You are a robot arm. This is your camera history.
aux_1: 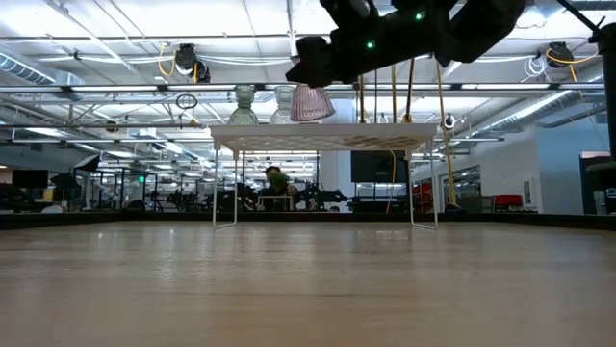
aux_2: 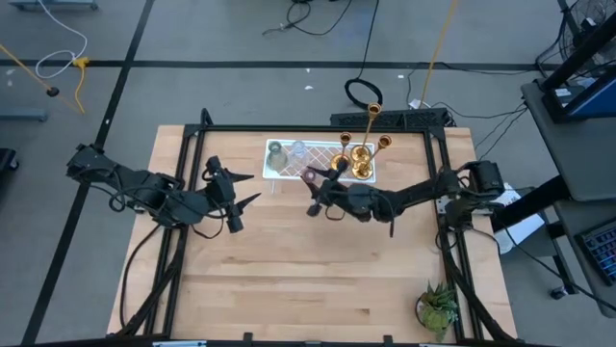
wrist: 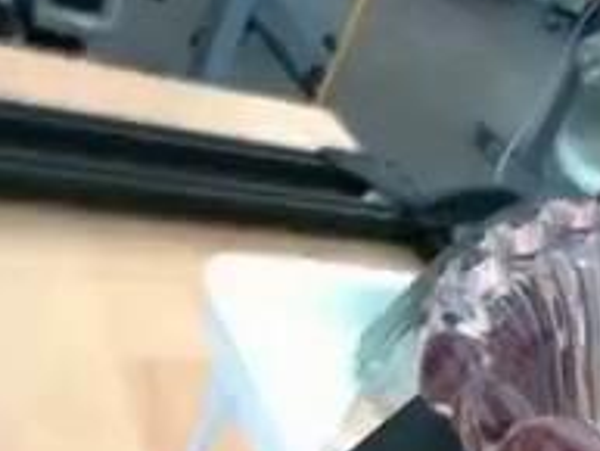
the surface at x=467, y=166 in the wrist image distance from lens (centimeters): 312
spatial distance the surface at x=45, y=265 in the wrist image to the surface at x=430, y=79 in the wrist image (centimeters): 329
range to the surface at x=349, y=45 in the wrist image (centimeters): 371
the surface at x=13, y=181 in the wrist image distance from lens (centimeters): 52
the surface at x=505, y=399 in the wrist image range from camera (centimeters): 8
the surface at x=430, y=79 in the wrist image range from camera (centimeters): 369
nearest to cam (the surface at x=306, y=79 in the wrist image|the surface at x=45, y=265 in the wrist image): surface at x=45, y=265 in the wrist image
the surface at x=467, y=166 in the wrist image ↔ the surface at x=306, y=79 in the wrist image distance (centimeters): 57
